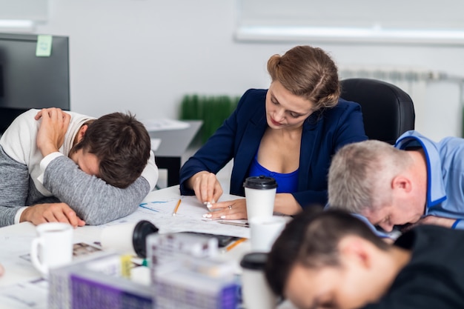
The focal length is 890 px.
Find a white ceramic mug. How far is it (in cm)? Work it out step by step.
Location: (52, 246)
Edges: (40, 271), (63, 223)
Span in the image = √((63 - 40)² + (271 - 223)²) = 53 px
True span ≈ 11.9 cm
Distance from the camera = focal length · true span / span in the image = 890 · 11.9 / 53 = 199.8 cm
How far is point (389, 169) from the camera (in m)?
2.24
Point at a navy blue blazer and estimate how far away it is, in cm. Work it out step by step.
Location: (251, 135)
Edges: (186, 161), (365, 136)
Span in the image = √((365 - 186)² + (161 - 136)²) = 181 px
True span ≈ 56.9 cm
Distance from the camera = focal length · true span / span in the image = 890 · 56.9 / 181 = 279.8 cm
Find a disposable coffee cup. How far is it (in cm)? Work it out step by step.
Location: (128, 237)
Edges: (100, 241), (157, 231)
Span in the image = √((157 - 100)² + (241 - 231)²) = 58 px
True span ≈ 13.8 cm
Distance from the camera = focal length · true span / span in the image = 890 · 13.8 / 58 = 211.8 cm
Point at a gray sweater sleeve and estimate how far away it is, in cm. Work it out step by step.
Location: (92, 193)
Edges: (44, 176), (137, 207)
Span in the image = √((137 - 44)² + (207 - 176)²) = 98 px
True span ≈ 26.8 cm
Distance from the camera = focal length · true span / span in the image = 890 · 26.8 / 98 = 243.4 cm
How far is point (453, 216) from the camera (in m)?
2.37
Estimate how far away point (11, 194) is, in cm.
257.1
